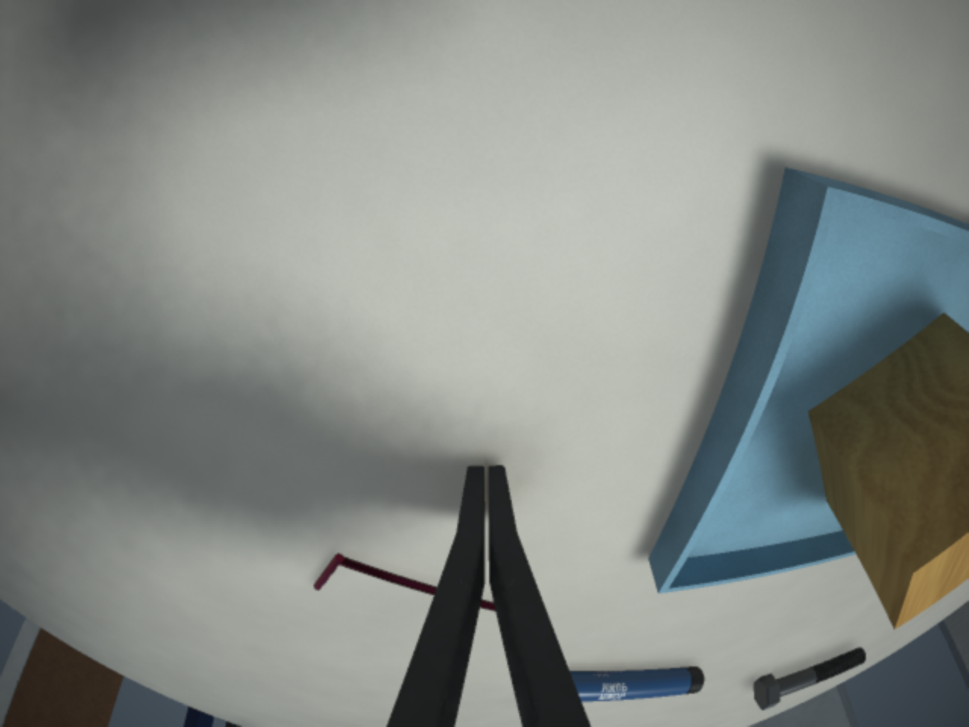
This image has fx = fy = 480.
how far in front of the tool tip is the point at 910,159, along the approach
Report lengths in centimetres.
about 0.5 centimetres
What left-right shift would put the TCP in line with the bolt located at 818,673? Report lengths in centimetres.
right 25.1 centimetres
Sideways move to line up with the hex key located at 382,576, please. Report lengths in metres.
left 0.033 metres
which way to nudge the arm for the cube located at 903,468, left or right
right
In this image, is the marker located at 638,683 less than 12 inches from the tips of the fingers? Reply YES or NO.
YES
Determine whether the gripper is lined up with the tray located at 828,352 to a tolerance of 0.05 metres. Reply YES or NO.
NO
